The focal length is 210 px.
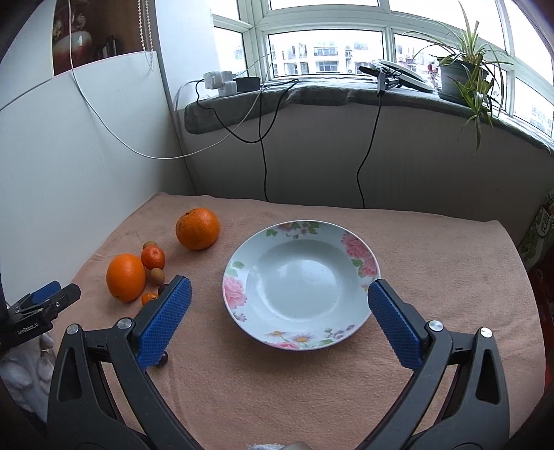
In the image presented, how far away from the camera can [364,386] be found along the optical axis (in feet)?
0.466

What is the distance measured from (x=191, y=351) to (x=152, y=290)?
4.94 inches

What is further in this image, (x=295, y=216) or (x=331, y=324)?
(x=295, y=216)

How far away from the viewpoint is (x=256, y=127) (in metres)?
0.458

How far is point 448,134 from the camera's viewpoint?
0.327 m

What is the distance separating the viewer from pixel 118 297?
8.90 inches

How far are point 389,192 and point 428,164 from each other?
0.118 meters

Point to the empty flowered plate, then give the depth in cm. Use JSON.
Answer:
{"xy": [301, 280], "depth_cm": 25.5}

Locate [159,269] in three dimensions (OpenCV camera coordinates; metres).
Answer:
(-0.180, 0.077, 0.281)

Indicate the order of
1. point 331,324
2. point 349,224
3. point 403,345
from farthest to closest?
point 349,224 > point 331,324 > point 403,345

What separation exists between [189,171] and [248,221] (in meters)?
0.372

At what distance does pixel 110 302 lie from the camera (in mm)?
244

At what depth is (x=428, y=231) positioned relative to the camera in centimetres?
28.8

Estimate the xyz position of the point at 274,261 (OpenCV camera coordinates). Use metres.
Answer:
(-0.005, 0.057, 0.279)

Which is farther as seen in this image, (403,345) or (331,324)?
(331,324)

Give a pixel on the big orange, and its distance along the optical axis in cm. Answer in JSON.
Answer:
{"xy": [125, 277], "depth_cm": 23.3}

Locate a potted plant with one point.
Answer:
(464, 76)

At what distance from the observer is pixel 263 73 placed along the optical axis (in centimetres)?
100.1

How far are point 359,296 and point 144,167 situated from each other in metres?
0.537

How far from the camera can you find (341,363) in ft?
0.551
